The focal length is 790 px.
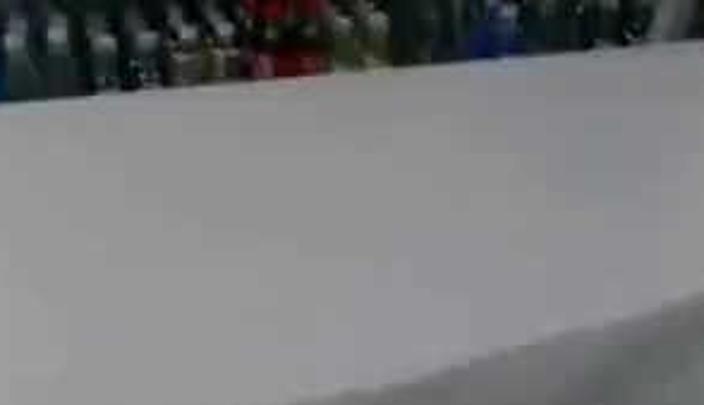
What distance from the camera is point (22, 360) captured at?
35.3 centimetres

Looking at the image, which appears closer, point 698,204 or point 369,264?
point 369,264

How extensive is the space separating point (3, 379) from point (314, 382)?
0.476 ft

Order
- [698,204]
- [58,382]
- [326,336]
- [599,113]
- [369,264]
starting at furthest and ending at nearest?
[599,113] → [698,204] → [369,264] → [326,336] → [58,382]

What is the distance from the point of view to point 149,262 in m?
0.43

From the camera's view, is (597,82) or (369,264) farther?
(597,82)

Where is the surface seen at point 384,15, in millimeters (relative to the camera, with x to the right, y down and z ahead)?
(50, -343, 1524)

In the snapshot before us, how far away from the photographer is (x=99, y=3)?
1.48 m

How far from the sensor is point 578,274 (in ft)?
1.51

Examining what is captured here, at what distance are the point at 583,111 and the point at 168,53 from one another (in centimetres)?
90.6

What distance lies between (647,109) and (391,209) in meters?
0.27

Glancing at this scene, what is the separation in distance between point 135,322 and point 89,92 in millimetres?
1084

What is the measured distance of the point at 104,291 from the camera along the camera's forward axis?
15.95 inches

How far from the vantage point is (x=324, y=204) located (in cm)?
50.0

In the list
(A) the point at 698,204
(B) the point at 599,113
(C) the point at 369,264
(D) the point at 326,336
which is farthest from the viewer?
(B) the point at 599,113

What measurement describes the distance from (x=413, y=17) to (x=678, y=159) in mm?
974

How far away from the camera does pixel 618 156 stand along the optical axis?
0.59 m

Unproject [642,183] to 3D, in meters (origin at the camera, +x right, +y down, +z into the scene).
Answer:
(0.184, -0.011, 0.557)

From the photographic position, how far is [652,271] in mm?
468

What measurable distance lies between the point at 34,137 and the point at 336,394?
0.32 m

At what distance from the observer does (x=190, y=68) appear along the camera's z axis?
4.509ft

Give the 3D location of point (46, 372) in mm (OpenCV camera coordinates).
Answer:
(-143, 79, 348)

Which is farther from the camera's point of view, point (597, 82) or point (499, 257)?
point (597, 82)
